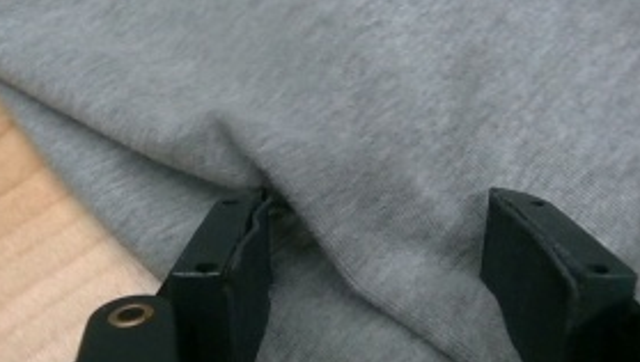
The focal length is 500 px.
point (x=65, y=184) range from camera	118 millimetres.
direct distance point (x=180, y=58)–point (x=79, y=172)	35 millimetres.
point (x=161, y=156) depth estimate	101 millimetres.
estimated depth of point (x=450, y=312)	88 millimetres.
